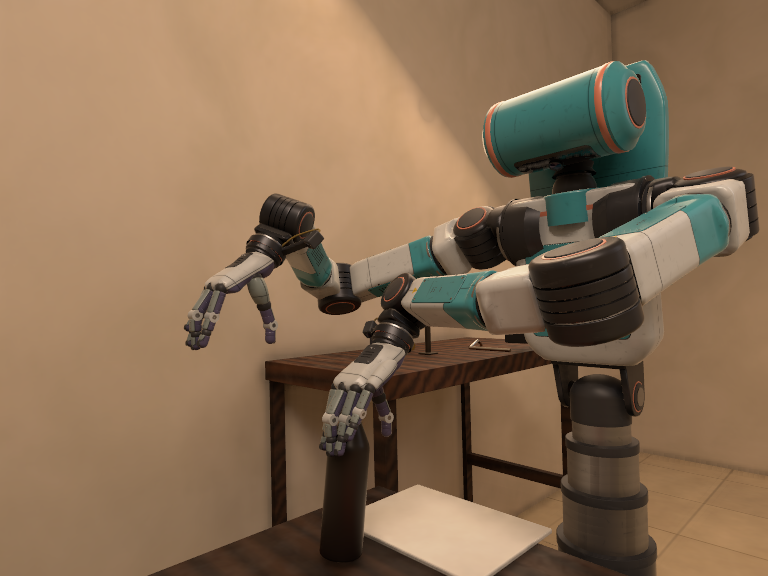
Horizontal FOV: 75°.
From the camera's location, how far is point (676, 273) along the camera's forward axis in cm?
55.7

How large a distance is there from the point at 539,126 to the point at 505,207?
16.9 centimetres

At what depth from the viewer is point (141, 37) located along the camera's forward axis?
3.704ft

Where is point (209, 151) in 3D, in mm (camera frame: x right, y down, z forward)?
(-432, -338, 1234)

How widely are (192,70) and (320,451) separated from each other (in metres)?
1.07

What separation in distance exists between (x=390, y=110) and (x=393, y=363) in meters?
1.21

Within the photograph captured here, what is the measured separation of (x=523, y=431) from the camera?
223.0 centimetres

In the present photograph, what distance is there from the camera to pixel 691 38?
2.80 meters

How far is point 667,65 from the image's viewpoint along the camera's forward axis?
2891 mm

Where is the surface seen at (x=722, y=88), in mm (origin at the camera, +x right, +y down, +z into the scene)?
(1835, -1081, 2700)

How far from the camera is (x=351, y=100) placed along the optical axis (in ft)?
5.15

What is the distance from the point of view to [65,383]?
100.3 centimetres

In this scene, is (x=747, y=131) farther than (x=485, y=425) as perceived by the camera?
Yes

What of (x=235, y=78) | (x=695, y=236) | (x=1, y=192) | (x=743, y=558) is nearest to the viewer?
(x=695, y=236)

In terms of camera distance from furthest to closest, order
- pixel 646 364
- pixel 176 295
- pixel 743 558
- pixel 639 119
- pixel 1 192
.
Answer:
pixel 646 364, pixel 743 558, pixel 176 295, pixel 1 192, pixel 639 119

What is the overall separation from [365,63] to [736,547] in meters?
2.20

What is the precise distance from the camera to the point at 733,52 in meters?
2.66

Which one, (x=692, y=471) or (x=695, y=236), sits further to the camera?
(x=692, y=471)

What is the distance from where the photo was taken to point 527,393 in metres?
2.27

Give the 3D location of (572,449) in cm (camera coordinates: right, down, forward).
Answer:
(33.1, 28.4, 87.5)

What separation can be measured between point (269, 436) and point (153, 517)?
32.1 cm

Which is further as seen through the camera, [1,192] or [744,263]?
[744,263]

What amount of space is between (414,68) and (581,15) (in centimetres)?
162.1
